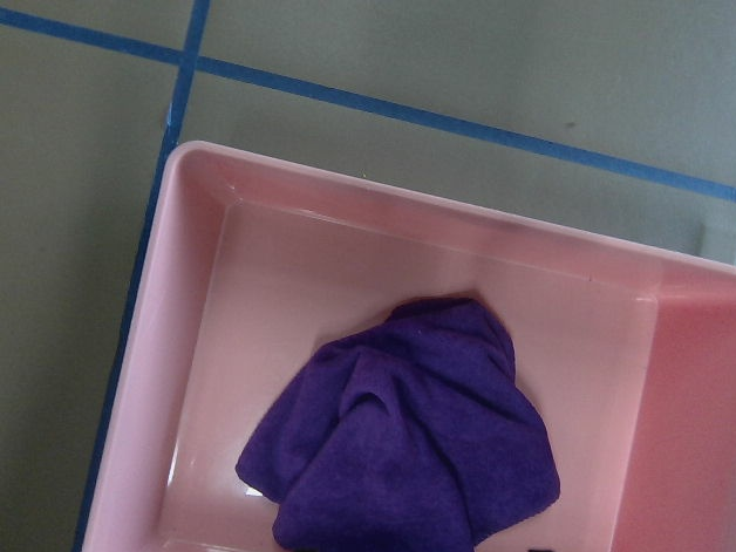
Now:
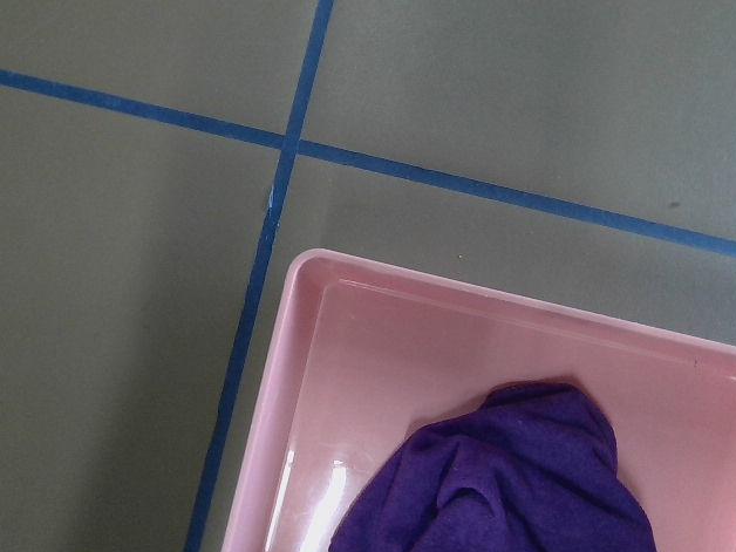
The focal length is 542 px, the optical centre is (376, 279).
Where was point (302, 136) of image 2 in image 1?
[201, 52]
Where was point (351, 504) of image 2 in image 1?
[258, 422]
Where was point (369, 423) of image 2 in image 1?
[275, 342]
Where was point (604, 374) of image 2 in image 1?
[504, 289]
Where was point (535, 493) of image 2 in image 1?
[434, 399]
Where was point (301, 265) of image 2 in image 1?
[182, 157]
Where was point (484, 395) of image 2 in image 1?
[389, 310]
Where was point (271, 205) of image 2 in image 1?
[169, 123]
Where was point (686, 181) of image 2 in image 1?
[582, 101]
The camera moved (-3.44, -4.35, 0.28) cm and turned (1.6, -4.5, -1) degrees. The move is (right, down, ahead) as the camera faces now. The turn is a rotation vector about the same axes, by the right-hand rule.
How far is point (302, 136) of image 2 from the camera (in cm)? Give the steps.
Match in image 1: (201, 52)
Lens distortion: small
Corrected for the turn = (201, 52) rotated by (-1.6, 4.5, 1) degrees = (252, 72)
Shift in y = 72 − 136 = -64 px
Pixels from centre = 72 − 279 = -207 px
Depth = (focal length × move down − pixels from centre × move ahead) / shift = (542 × (-4.35) − (-207) × 0.28) / (-64) = (-2357.7 − (-57.96)) / (-64) = -2299.74 / (-64) = 35.9 cm
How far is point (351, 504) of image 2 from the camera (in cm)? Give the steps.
Match in image 1: (258, 422)
Lens distortion: small
Corrected for the turn = (258, 422) rotated by (-1.6, 4.5, 1) degrees = (299, 434)
Shift in y = 434 − 504 = -70 px
Pixels from centre = 434 − 279 = 155 px
Depth = (focal length × move down − pixels from centre × move ahead) / shift = (542 × (-4.35) − 155 × 0.28) / (-70) = (-2357.7 − 43.4) / (-70) = -2401.1 / (-70) = 34.3 cm
